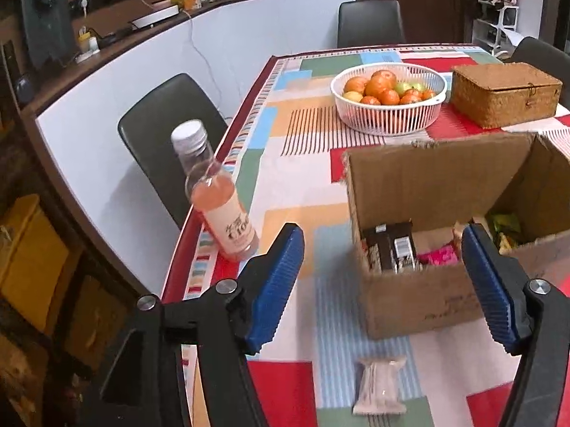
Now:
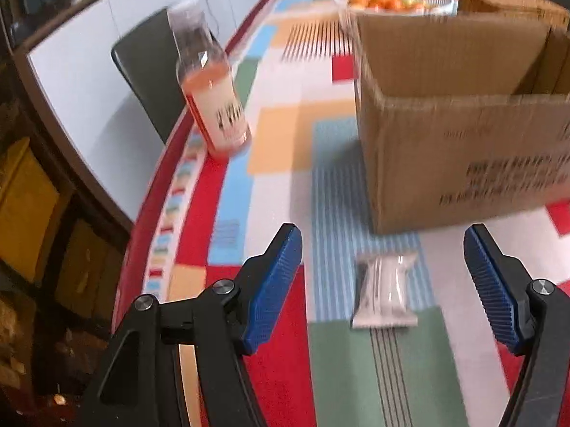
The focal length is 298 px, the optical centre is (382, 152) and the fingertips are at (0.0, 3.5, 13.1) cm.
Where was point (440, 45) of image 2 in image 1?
[427, 168]
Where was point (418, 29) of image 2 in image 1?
[407, 157]
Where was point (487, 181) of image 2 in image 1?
[465, 303]
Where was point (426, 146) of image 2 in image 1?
[409, 291]
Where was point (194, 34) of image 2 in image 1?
[199, 156]
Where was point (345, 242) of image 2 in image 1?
[346, 342]
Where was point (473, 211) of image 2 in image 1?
[455, 318]
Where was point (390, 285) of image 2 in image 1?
[383, 383]
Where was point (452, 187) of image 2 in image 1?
[434, 310]
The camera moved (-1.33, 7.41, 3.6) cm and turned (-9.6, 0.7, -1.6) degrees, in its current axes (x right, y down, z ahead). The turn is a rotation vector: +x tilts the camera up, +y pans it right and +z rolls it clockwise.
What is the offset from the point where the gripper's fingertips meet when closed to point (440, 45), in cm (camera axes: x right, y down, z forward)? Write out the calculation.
In image 1: (427, 168)
Lens distortion: too large to triangulate
Depth ≈ 28.9 cm
Right of the camera ≈ 5.9 cm
Down from the camera ≈ -11.0 cm
From the fingertips = (right, down, depth) - fingertips = (5.9, -11.0, 28.9) - (0.0, 3.5, 13.1) = (5.9, -14.5, 15.8) cm
Between the fingers? no
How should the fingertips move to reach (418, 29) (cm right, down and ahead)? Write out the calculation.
In image 1: (407, 157)
Lens distortion: too large to triangulate
Depth ≈ 27.4 cm
Right of the camera ≈ 3.5 cm
Down from the camera ≈ -12.1 cm
From the fingertips = (right, down, depth) - fingertips = (3.5, -12.1, 27.4) - (0.0, 3.5, 13.1) = (3.5, -15.6, 14.3) cm
Between the fingers? no
